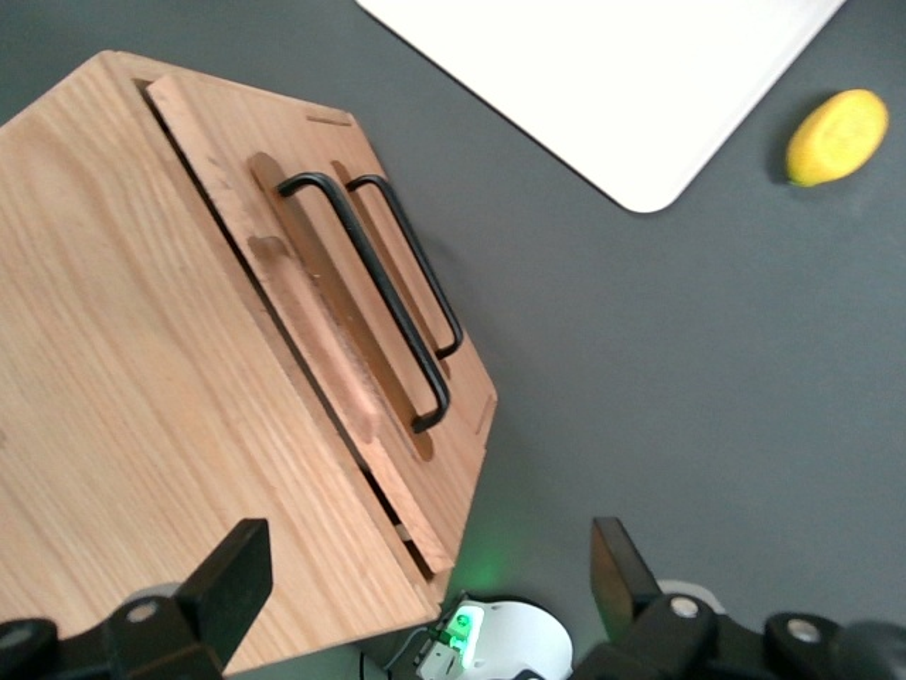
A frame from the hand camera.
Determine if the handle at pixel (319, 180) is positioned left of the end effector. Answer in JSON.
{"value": true}

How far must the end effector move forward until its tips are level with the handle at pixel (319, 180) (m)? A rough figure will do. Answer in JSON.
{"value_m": 0.16}

